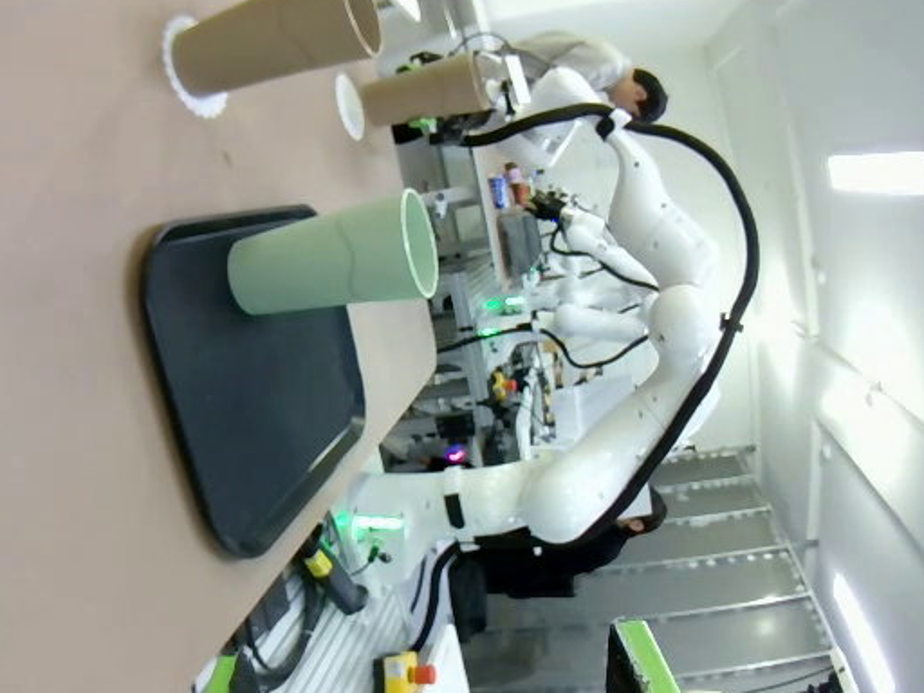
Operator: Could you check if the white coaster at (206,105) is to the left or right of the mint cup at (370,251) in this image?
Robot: left
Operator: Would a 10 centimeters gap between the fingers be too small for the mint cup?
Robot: no
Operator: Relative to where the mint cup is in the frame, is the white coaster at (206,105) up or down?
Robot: up
